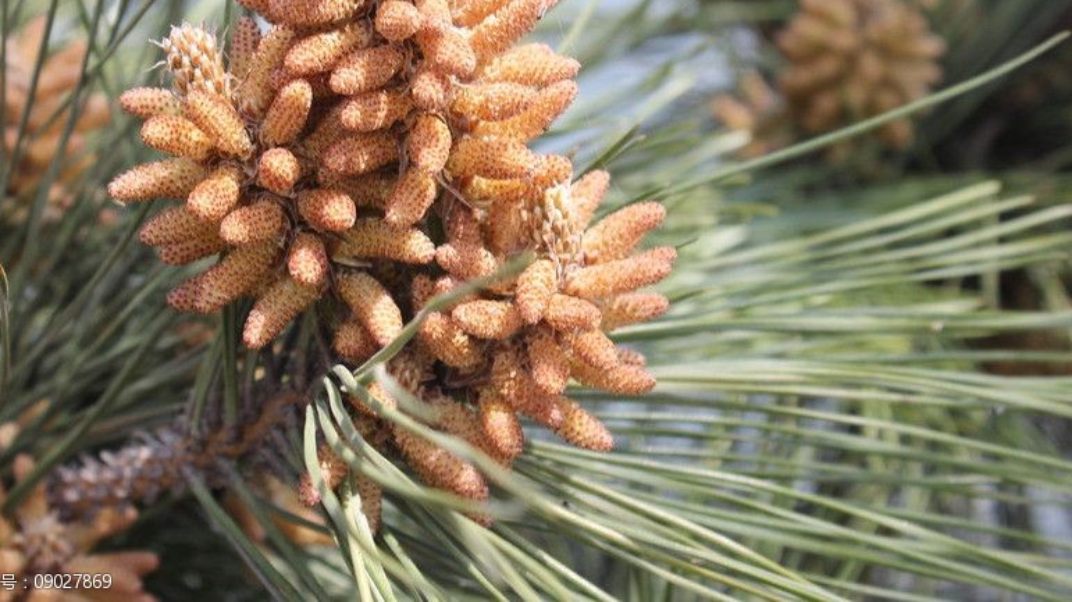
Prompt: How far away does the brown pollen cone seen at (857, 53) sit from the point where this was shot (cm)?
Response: 53.4 cm

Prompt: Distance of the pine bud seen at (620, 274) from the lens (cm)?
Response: 32.7 cm

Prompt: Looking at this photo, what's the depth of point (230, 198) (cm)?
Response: 31.9 cm

